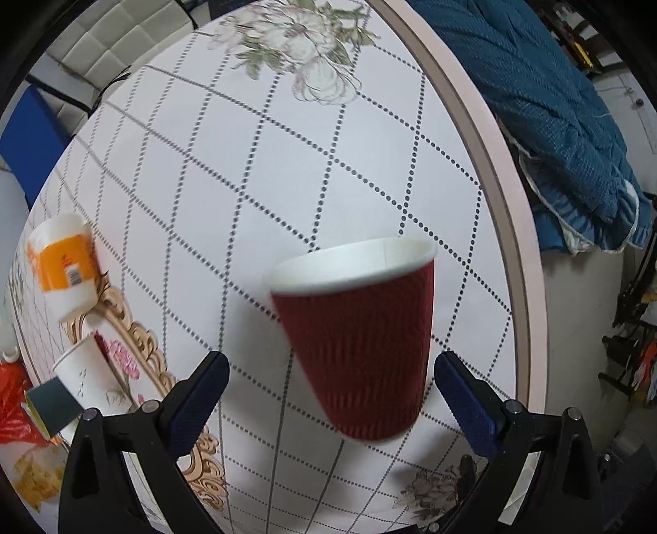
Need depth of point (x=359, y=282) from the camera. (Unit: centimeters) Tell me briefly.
Point (x=359, y=282) sits about 9 cm away.
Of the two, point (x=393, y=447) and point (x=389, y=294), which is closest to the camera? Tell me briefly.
I'd say point (x=389, y=294).
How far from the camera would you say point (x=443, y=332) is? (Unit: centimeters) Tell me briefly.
Estimated at 17 cm.
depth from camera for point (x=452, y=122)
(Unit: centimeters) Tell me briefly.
About 15 cm from the camera.
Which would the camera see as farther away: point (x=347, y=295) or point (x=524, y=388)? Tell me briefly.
Probably point (x=524, y=388).
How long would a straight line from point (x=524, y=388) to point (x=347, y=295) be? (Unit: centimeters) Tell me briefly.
Just about 23 cm.
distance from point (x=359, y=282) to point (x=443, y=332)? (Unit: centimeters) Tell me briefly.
Looks like 12 cm.
